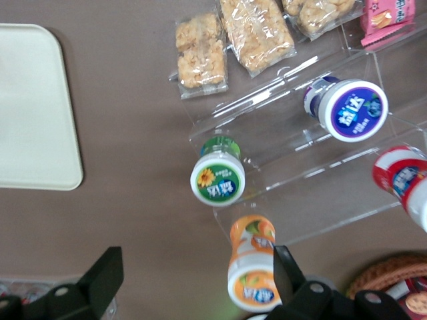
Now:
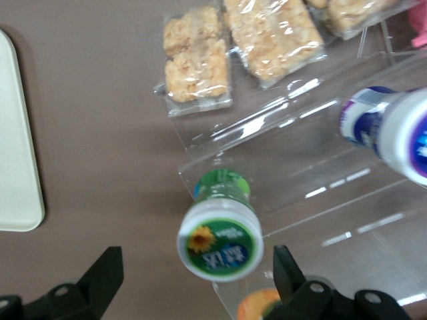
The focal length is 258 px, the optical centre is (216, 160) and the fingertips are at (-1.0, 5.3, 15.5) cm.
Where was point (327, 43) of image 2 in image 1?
[298, 42]
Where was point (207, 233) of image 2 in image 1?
[209, 173]
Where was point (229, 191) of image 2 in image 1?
[224, 148]
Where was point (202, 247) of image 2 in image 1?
[206, 182]
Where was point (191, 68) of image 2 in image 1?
[197, 62]
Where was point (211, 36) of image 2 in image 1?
[212, 37]
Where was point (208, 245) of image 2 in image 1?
[210, 181]
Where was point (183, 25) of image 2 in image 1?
[190, 28]
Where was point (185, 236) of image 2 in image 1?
[196, 175]
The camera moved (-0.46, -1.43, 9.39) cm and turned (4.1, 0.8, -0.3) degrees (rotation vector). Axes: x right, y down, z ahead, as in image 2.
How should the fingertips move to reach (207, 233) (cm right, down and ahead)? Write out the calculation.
In image 1: (209, 173)
Lens distortion: small
Without the rotation = (209, 173) rotated by (-4.1, -0.8, 0.3) degrees = (205, 192)
Parallax in y = 192 - 233 = -41 px
Pixels from centre = 192 - 160 = 32 px
Depth = (focal length * move down - pixels from centre * move ahead) / parallax = (258 * (-1.43) - 32 * 9.39) / (-41) = (-368.94 - 300.48) / (-41) = -669.42 / (-41) = 16.3 cm
Right of the camera = (x - centre x) * depth / focal length = (207 - 216) * 16.3 / 258 = -0.6 cm
Down from the camera = (y - centre y) * depth / focal length = (233 - 160) * 16.3 / 258 = 4.6 cm
From the fingertips = (right, down, depth) - fingertips = (-0.6, 4.6, 16.3) - (-1.0, 5.3, 15.5) = (0.4, -0.7, 0.8) cm
Between the fingers? maybe
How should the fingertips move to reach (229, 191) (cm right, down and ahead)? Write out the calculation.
In image 1: (224, 148)
Lens distortion: small
Without the rotation = (224, 148) rotated by (-4.1, -0.8, 0.3) degrees = (220, 167)
Parallax in y = 167 - 191 = -24 px
Pixels from centre = 167 - 160 = 7 px
Depth = (focal length * move down - pixels from centre * move ahead) / parallax = (258 * (-1.43) - 7 * 9.39) / (-24) = (-368.94 - 65.73) / (-24) = -434.67 / (-24) = 18.1 cm
Right of the camera = (x - centre x) * depth / focal length = (229 - 216) * 18.1 / 258 = 0.9 cm
Down from the camera = (y - centre y) * depth / focal length = (191 - 160) * 18.1 / 258 = 2.2 cm
From the fingertips = (right, down, depth) - fingertips = (0.9, 2.2, 18.1) - (-1.0, 5.3, 15.5) = (1.9, -3.1, 2.6) cm
Between the fingers? no
